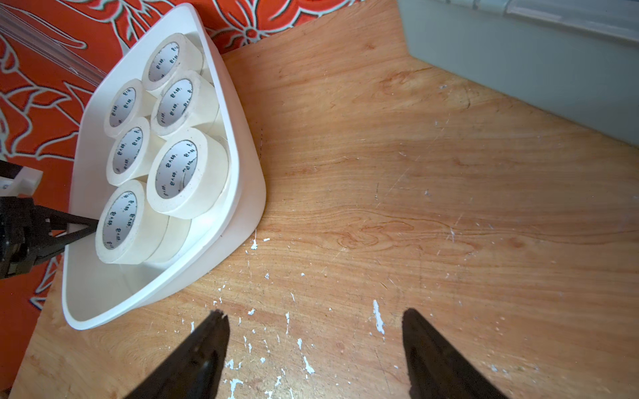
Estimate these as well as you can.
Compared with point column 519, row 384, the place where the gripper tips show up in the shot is higher.
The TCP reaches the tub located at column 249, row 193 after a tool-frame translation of 7 centimeters to the left, 2 centimeters down and 16 centimeters forward.
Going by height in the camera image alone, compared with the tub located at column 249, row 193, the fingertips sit lower.
